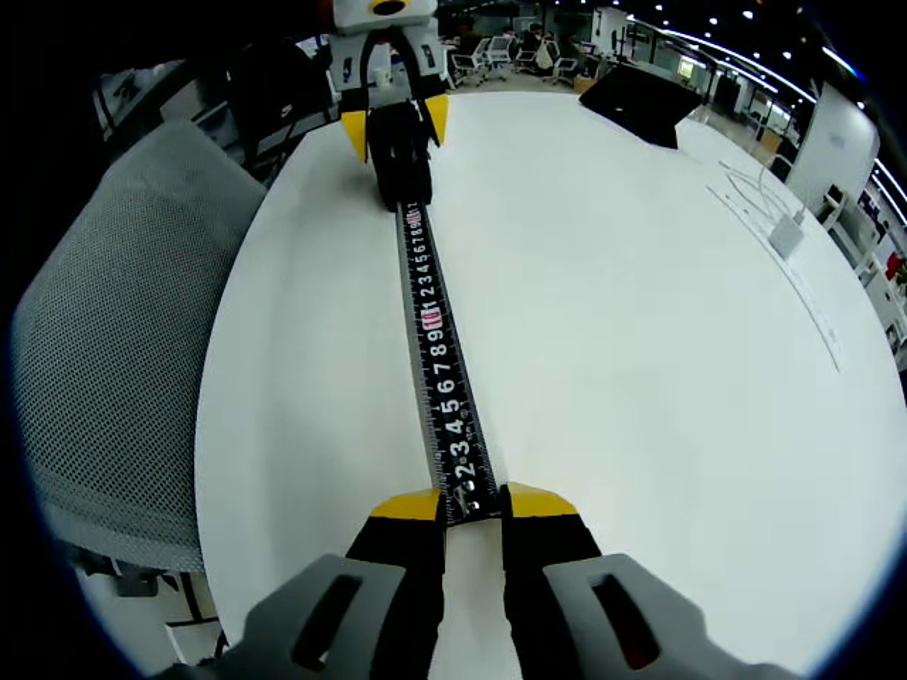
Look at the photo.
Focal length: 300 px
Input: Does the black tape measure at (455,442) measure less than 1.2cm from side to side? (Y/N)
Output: N.
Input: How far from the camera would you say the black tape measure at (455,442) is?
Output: 13cm.
